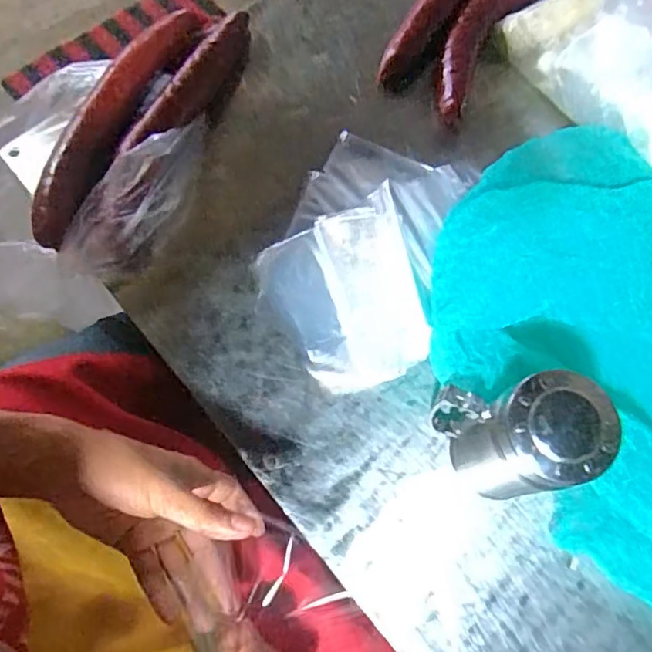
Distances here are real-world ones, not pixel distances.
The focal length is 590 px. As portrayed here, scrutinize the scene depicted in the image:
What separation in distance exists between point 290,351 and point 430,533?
19.6cm

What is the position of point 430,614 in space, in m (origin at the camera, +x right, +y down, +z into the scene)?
(0.083, 0.230, 0.470)

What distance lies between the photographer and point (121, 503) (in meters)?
0.378

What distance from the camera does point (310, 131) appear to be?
62.4 centimetres

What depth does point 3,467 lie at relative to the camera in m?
0.373

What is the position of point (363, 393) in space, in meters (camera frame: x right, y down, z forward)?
(0.033, 0.060, 0.524)

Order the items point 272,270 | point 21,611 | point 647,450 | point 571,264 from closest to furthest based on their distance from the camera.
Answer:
point 21,611 < point 647,450 < point 571,264 < point 272,270

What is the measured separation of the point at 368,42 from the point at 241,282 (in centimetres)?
31.7

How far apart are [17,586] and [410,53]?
592mm

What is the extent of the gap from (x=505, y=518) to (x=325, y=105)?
0.445 m

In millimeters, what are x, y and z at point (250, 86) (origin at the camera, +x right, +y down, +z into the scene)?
(-79, -249, 624)

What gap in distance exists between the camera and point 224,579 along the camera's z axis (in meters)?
0.437

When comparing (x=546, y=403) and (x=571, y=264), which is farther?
(x=571, y=264)

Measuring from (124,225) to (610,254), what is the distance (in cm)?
40.9

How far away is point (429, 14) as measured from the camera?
0.640m

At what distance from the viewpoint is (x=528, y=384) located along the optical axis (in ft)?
1.285

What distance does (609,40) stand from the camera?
0.583 meters

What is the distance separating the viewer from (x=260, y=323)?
54.4 cm

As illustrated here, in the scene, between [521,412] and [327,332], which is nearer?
[521,412]

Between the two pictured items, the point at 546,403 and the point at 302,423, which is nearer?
the point at 546,403

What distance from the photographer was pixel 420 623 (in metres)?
0.468

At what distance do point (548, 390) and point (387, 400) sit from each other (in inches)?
6.58

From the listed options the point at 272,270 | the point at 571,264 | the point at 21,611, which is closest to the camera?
the point at 21,611
